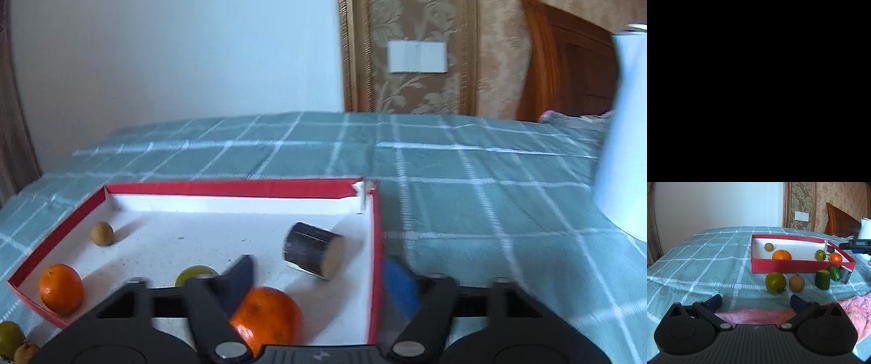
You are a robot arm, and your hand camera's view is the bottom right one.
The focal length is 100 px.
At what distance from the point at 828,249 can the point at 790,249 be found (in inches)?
5.48

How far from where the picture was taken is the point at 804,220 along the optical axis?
87.6 centimetres

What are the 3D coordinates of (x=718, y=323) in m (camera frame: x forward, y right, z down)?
(0.063, -0.026, 0.037)

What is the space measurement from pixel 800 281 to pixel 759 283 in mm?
74

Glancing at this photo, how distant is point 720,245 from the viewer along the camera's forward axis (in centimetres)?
35.8

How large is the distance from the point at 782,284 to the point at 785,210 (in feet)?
2.822

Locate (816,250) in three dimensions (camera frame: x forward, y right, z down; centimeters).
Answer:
(33.2, 22.1, -7.2)

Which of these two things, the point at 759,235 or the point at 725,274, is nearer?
the point at 725,274

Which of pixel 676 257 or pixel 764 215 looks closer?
pixel 676 257

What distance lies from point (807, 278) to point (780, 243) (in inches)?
7.80

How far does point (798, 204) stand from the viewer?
0.777m

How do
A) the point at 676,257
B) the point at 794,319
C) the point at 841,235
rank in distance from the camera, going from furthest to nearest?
the point at 841,235
the point at 676,257
the point at 794,319

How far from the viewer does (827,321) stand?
0.178 ft

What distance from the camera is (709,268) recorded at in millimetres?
231

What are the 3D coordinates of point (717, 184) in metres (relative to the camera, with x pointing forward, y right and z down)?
(0.614, -0.322, -0.729)

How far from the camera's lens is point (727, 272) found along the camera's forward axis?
8.52 inches

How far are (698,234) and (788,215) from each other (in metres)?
0.749

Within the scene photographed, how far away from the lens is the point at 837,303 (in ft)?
0.249

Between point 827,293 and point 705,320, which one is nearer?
point 705,320

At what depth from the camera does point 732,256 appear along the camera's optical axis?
0.283 metres

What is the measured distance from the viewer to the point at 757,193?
0.734 metres

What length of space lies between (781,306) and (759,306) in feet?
0.110

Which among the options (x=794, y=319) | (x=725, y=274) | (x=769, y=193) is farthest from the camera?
(x=769, y=193)
